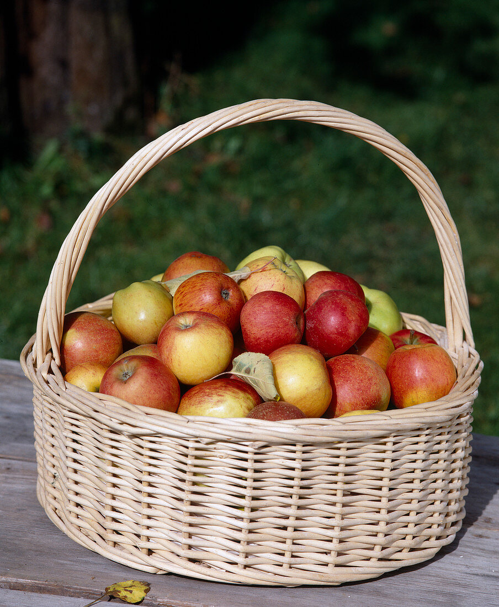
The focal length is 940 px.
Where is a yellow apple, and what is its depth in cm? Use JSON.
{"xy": [302, 378], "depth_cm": 90.0}
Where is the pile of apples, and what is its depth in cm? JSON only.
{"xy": [254, 333], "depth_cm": 96.1}
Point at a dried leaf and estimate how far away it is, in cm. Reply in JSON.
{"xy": [180, 279], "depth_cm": 105.0}
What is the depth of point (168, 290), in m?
1.05
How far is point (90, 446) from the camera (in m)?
0.86
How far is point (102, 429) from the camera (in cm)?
84.2
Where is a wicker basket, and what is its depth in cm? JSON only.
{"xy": [254, 463], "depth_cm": 80.7}
